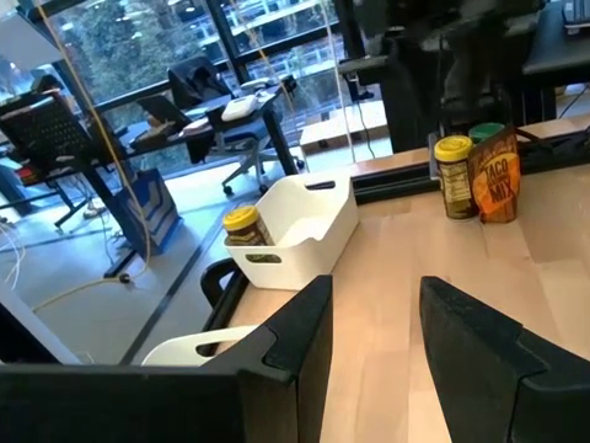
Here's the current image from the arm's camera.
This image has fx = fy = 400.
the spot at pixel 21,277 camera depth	3322 mm
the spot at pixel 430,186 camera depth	621 mm
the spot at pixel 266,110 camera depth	2049 mm
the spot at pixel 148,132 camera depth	2216 mm
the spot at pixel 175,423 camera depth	37 mm
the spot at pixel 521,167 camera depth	568 mm
